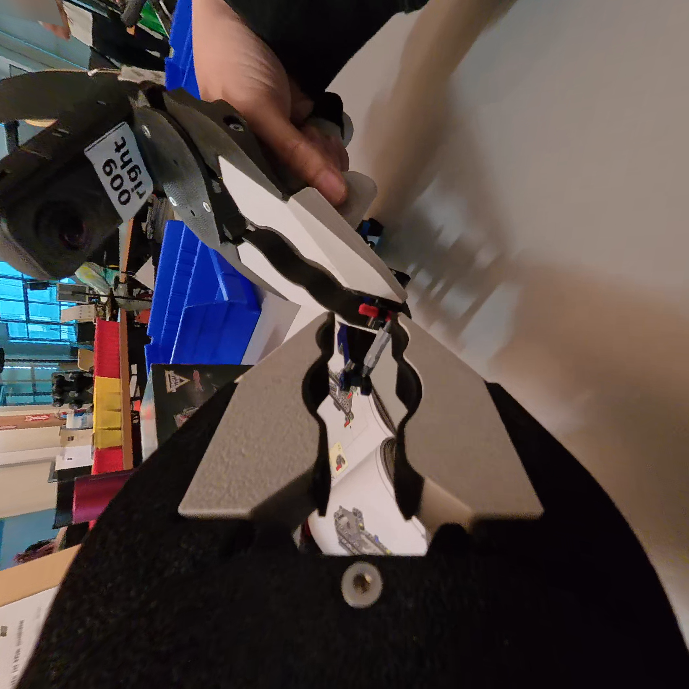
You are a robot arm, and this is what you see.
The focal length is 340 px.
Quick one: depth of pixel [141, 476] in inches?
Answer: 3 inches
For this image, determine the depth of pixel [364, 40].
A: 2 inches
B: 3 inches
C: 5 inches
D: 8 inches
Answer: D
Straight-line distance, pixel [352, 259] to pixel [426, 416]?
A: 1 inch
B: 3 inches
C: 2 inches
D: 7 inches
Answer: B
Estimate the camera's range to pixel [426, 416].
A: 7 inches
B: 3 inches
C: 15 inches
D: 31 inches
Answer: B
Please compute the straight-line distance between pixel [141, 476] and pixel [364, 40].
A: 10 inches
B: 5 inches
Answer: A
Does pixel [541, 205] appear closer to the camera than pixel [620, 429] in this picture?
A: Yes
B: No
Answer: B
